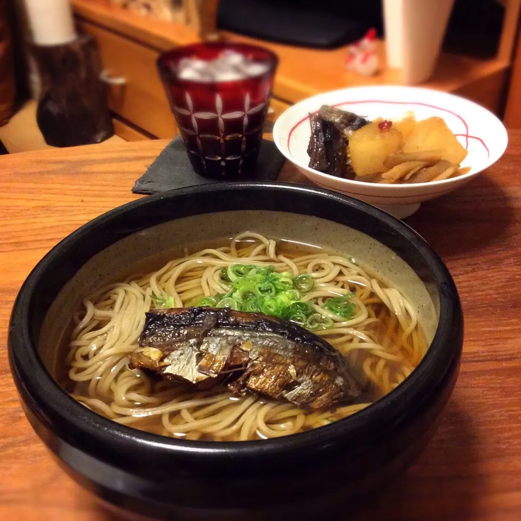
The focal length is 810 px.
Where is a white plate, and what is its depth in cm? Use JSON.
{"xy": [395, 107], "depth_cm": 57.9}
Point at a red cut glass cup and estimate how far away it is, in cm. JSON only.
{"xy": [219, 110], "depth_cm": 51.0}
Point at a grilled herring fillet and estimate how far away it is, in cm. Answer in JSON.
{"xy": [245, 356], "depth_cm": 37.5}
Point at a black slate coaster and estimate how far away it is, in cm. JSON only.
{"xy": [185, 175], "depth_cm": 54.8}
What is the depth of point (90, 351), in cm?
40.9
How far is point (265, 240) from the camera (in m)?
0.45
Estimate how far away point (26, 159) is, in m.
0.58
